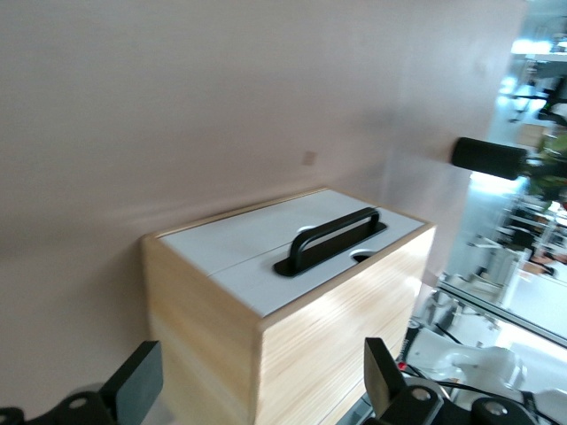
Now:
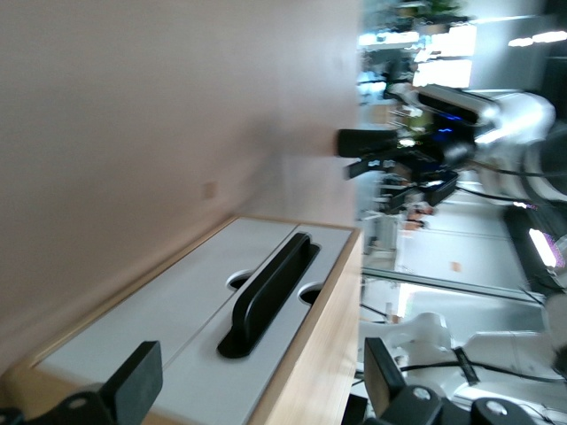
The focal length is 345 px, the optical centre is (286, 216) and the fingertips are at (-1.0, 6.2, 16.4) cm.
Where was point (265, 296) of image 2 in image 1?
[323, 246]
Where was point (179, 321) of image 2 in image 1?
[253, 243]
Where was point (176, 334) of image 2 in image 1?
[248, 249]
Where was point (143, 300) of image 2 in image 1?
[234, 223]
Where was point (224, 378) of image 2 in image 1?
[271, 284]
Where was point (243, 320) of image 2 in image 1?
[296, 252]
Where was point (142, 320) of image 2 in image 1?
[229, 234]
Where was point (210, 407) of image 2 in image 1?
[254, 295]
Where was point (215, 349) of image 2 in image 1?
[272, 265]
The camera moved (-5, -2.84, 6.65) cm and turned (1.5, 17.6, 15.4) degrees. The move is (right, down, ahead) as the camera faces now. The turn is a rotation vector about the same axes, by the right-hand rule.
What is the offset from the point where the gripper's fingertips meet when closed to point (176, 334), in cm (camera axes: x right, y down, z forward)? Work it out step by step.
In image 1: (248, 249)
Lens distortion: small
With the camera's turn undone = (248, 249) rotated by (-1.5, -17.6, -15.4) degrees = (147, 286)
Parallax in y = 286 - 334 = -48 px
Pixels from centre = 286 - 216 = 70 px
Depth = (focal length * move down - pixels from centre * move ahead) / parallax = (345 * (-2.84) - 70 * 6.65) / (-48) = (-979.8 - 465.5) / (-48) = -1445.3 / (-48) = 30.1 cm
Right of the camera = (x - centre x) * depth / focal length = (176 - 286) * 30.1 / 345 = -9.6 cm
Down from the camera = (y - centre y) * depth / focal length = (334 - 216) * 30.1 / 345 = 10.3 cm
Offset = (right, down, depth) - fingertips = (-9.6, 10.3, 30.1) - (-1.0, 6.2, 16.4) = (-8.6, 4.1, 13.7) cm
Between the fingers? no
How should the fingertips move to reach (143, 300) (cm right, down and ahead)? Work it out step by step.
In image 1: (234, 223)
Lens distortion: small
With the camera's turn undone = (234, 223) rotated by (-1.5, -17.6, -15.4) degrees = (123, 263)
Parallax in y = 263 - 300 = -37 px
Pixels from centre = 263 - 216 = 47 px
Depth = (focal length * move down - pixels from centre * move ahead) / parallax = (345 * (-2.84) - 47 * 6.65) / (-37) = (-979.8 - 312.55) / (-37) = -1292.35 / (-37) = 34.9 cm
Right of the camera = (x - centre x) * depth / focal length = (143 - 286) * 34.9 / 345 = -14.5 cm
Down from the camera = (y - centre y) * depth / focal length = (300 - 216) * 34.9 / 345 = 8.5 cm
Offset = (right, down, depth) - fingertips = (-14.5, 8.5, 34.9) - (-1.0, 6.2, 16.4) = (-13.5, 2.3, 18.5) cm
Between the fingers? no
